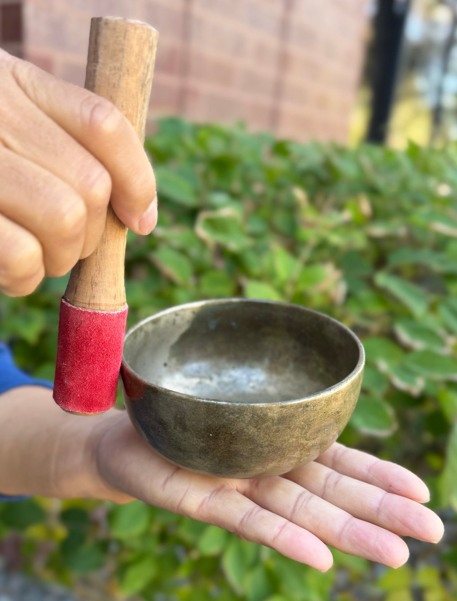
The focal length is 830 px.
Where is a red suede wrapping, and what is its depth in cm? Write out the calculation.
Pixel: (88, 357)
Opposite edges: (82, 412), (93, 311)
Apparent span = √((93 - 82)² + (412 - 311)²) = 102 px
Actual span ≈ 4.7 cm
Depth = focal length × actual span / apparent span = 830 × 4.7 / 102 = 38.2 cm
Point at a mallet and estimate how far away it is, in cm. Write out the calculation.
Pixel: (104, 266)
Opposite edges: (83, 413), (125, 20)
Apparent span = √((125 - 83)² + (413 - 20)²) = 395 px
Actual span ≈ 18.0 cm
Depth = focal length × actual span / apparent span = 830 × 18.0 / 395 = 37.8 cm
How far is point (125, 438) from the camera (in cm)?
45.5
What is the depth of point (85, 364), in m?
0.384
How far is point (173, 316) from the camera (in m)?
0.451
